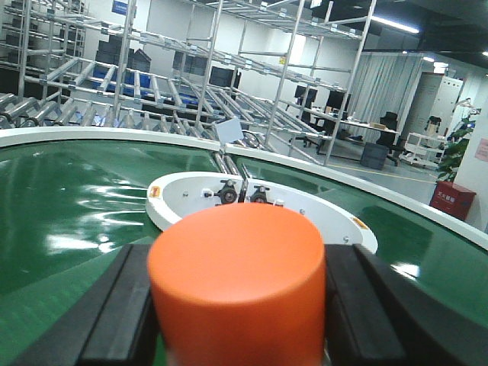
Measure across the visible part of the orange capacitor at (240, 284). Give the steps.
Real size ~ 4.3 cm
Opposite edges: (152, 284), (324, 284)
Size in pixels = 324 - 152 = 172 px
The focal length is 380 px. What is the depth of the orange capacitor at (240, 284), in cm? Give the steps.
Depth = focal length * real size / size in pixels = 380 * 4.3 / 172 = 9.5 cm
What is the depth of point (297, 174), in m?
1.695
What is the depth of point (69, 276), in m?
0.620
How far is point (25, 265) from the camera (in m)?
0.618
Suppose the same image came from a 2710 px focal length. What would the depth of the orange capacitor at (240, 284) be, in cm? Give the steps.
Depth = focal length * real size / size in pixels = 2710 * 4.3 / 172 = 67.8 cm
